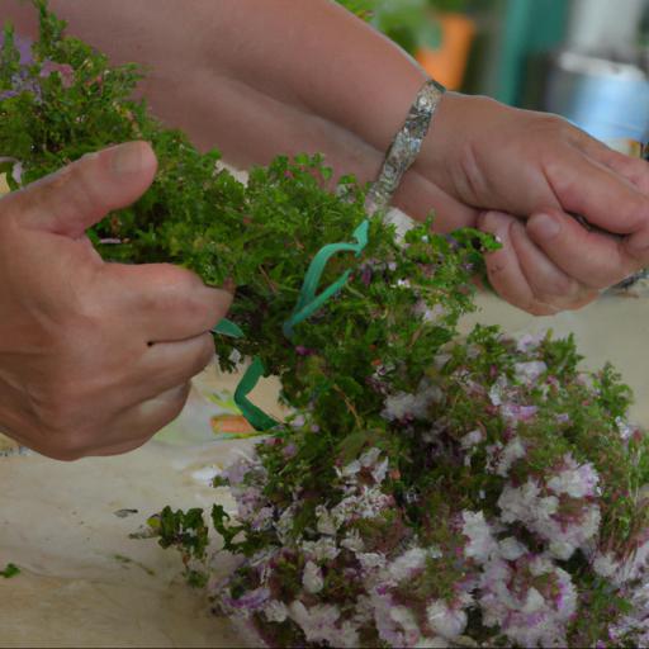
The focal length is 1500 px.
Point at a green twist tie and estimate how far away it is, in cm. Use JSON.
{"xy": [316, 276], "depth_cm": 63.3}
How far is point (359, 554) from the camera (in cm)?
62.8
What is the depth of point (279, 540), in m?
0.673
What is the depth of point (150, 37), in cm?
86.9
